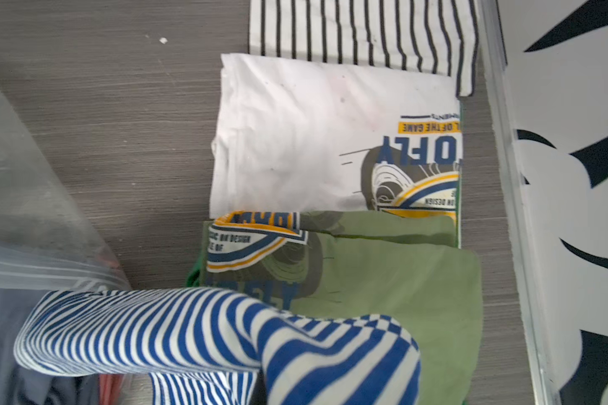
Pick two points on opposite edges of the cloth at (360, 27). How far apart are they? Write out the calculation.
Physical span ≈ 26.6 cm
Opposite edges: (250, 27), (477, 27)
Span in pixels = 477 − 250 = 227 px
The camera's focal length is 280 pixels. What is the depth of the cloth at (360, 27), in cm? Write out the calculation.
Distance from the camera = focal length × physical span / span in pixels = 280 × 26.6 / 227 = 32.8 cm
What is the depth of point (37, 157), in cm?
30.5
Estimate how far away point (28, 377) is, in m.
0.216
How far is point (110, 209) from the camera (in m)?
0.301
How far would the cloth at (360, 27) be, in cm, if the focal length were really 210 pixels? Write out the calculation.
Distance from the camera = focal length × physical span / span in pixels = 210 × 26.6 / 227 = 24.6 cm
